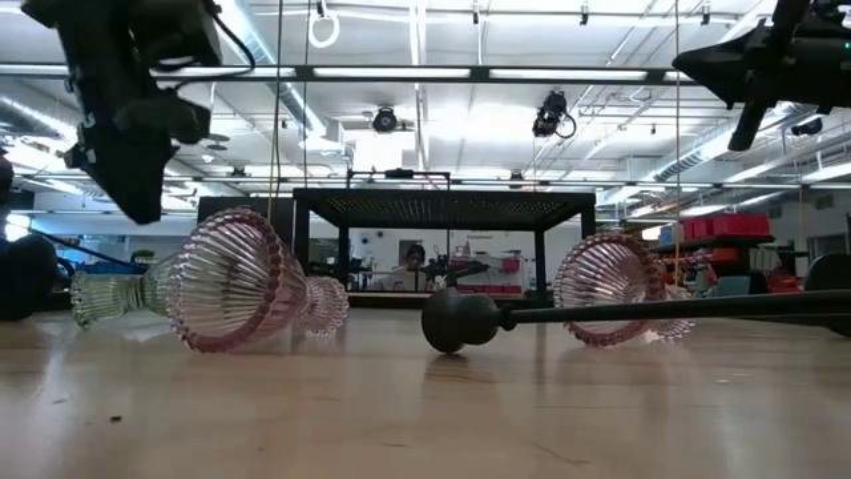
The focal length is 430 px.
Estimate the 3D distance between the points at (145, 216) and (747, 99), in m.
0.621
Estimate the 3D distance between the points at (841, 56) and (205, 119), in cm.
60.5
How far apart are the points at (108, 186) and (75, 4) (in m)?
0.162
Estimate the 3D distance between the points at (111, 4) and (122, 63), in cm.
5.5
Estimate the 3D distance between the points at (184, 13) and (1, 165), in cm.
22.6
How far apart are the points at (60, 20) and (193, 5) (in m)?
0.116
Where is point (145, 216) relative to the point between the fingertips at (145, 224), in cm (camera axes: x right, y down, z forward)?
1.1, -0.7, -1.6
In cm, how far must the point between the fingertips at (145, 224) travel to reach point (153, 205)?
2.7
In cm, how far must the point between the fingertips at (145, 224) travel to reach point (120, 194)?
3.8
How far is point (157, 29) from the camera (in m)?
0.401
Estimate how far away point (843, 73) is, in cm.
37.4
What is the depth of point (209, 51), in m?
0.429
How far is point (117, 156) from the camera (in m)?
0.386
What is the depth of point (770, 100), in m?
0.426
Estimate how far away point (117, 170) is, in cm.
38.9
